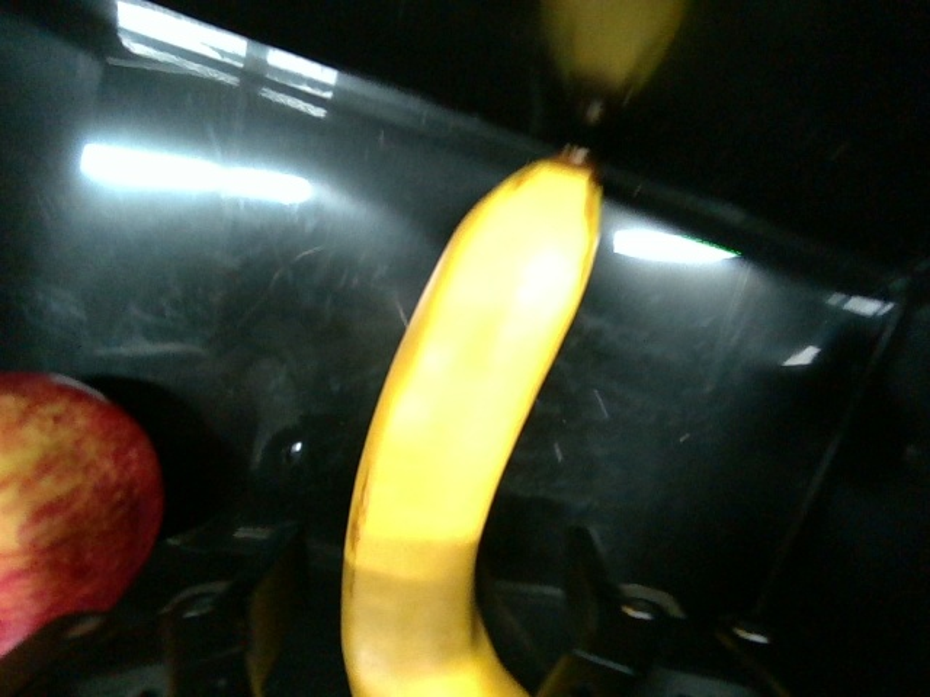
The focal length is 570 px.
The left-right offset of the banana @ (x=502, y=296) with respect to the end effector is 17 mm to the right.
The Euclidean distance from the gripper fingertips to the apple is 91 mm.
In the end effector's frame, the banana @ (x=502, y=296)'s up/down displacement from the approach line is 78 mm up.
